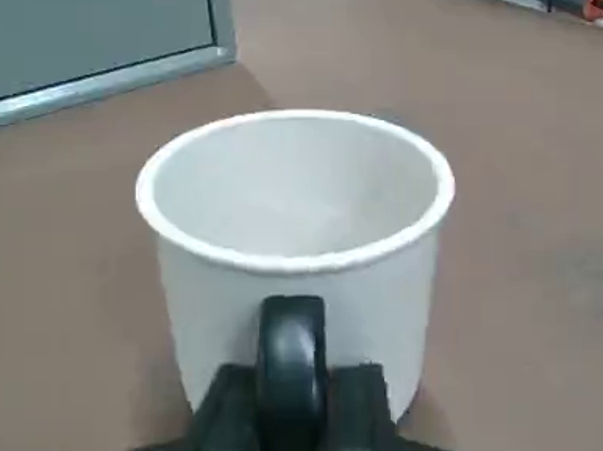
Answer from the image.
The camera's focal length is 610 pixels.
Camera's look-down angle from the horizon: 33°
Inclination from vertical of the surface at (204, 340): 3°
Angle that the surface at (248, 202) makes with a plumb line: 14°
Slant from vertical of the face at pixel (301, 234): 16°
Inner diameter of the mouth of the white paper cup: 9 cm
